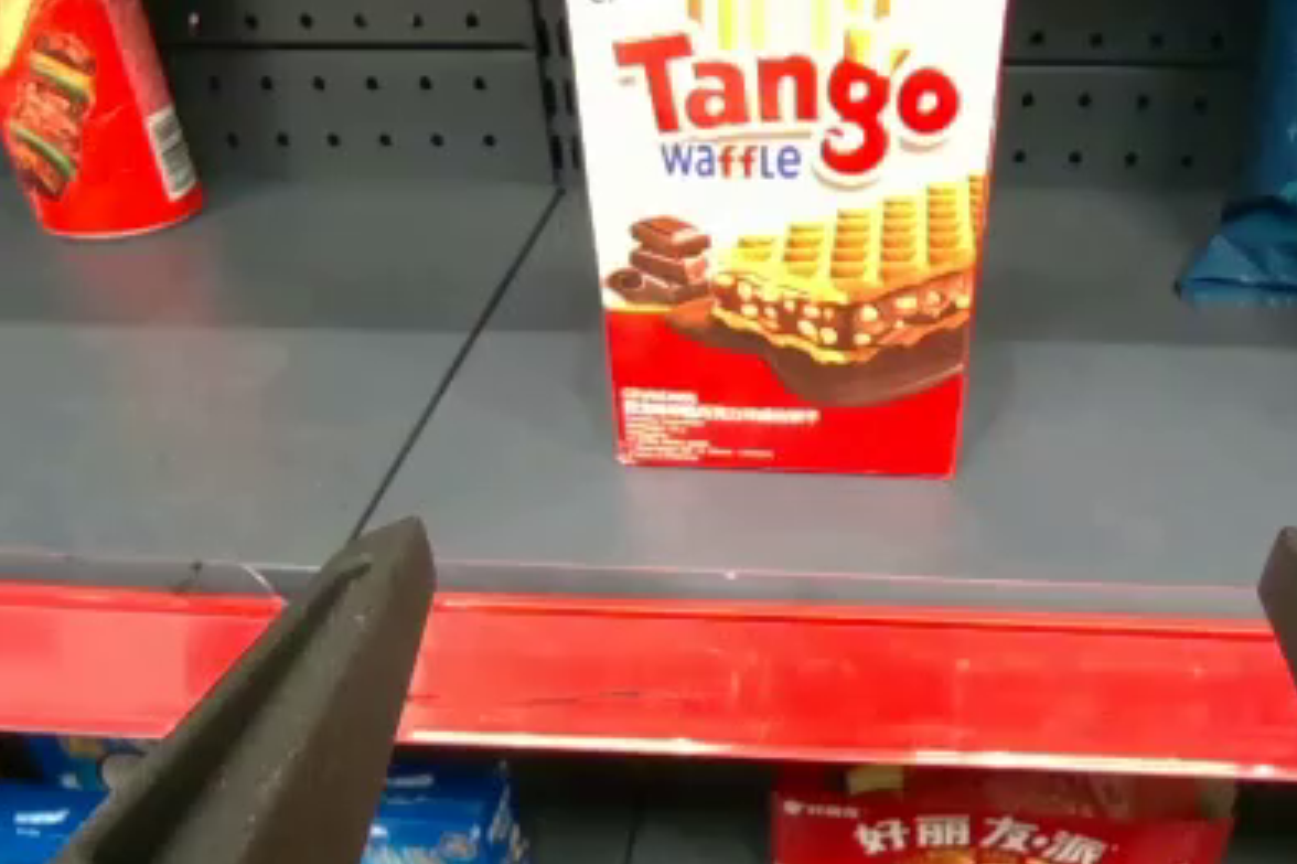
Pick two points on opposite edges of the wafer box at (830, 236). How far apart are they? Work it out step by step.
Real size ≈ 9.7 cm
Opposite edges: (593, 236), (981, 236)
Apparent size = 981 - 593 = 388 px
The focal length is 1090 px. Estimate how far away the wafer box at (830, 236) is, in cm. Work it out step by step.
Distance from the camera = focal length * real size / apparent size = 1090 * 9.7 / 388 = 27.2 cm
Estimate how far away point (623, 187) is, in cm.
26.6
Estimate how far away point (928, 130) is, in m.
0.249
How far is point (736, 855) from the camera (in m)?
0.661
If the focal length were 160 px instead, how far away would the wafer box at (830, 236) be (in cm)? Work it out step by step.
Distance from the camera = focal length * real size / apparent size = 160 * 9.7 / 388 = 4.0 cm
